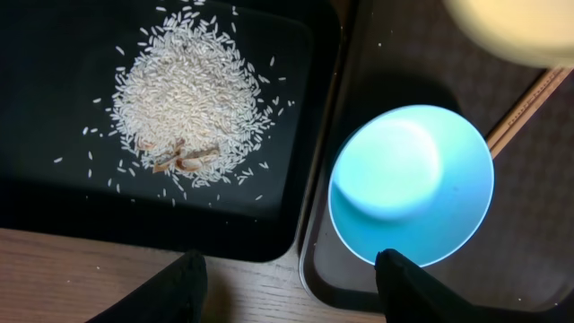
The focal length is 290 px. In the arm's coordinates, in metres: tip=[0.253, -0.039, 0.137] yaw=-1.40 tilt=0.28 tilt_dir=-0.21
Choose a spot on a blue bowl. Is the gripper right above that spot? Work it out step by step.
Blue bowl: at (411, 182)
Spot straight below the gripper: (269, 168)
Error right in the image: about 0.121 m
Error up in the image: about -0.014 m
Image right, in the arm's axes = (cos(yaw), sin(yaw)) = (cos(-1.40), sin(-1.40)) = (0.170, -0.985)
Image up, in the arm's axes = (-sin(yaw), cos(yaw)) = (0.985, 0.170)
Move = error right * image right + error up * image up = 0.121 * (0.170, -0.985) + (-0.014) * (0.985, 0.170) = (0.007, -0.122) m
Target = tip + move = (0.253, -0.039) + (0.007, -0.122) = (0.260, -0.161) m
Length of the move = sqrt(0.007^2 + (-0.122)^2) = 0.122 m
Lined up (within 0.02 m)? 0.122 >= 0.02, so no
